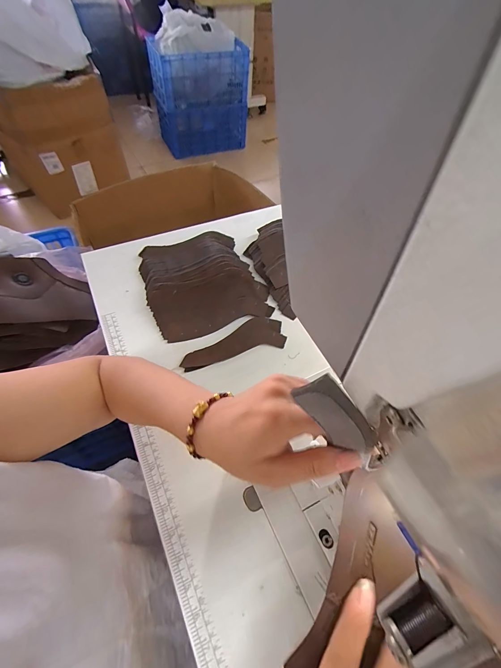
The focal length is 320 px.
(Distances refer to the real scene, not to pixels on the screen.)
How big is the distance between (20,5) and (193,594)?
209.9cm

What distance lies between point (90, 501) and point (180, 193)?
950 mm

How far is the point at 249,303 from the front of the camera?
526 millimetres

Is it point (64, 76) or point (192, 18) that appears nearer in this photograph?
point (64, 76)

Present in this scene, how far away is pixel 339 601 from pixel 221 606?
0.609ft

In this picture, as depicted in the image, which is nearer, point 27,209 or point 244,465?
point 244,465

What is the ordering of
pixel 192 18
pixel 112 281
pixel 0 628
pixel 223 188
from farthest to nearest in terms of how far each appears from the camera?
pixel 192 18 → pixel 223 188 → pixel 112 281 → pixel 0 628

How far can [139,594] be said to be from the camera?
348 mm

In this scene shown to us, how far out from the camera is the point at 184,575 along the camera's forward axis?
0.33 m

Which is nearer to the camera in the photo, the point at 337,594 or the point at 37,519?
the point at 337,594

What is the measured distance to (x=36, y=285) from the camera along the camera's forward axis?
622 millimetres

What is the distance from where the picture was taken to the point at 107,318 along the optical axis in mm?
505

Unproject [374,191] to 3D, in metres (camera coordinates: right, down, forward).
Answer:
(0.213, -0.245, 0.545)

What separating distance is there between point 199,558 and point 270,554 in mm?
77

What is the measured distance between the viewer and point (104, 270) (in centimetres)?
55.6

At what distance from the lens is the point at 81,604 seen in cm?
25.9

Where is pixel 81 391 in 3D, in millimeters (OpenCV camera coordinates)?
(-156, 53, 293)

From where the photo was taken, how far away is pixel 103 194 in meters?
0.93

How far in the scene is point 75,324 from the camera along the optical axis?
0.62 m

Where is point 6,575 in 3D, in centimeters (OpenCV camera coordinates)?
(-16.1, 16.0, 21.0)

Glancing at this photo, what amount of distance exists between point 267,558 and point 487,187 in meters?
0.51

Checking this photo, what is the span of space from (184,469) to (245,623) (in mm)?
162

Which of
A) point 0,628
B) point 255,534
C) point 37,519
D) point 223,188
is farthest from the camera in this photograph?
point 223,188
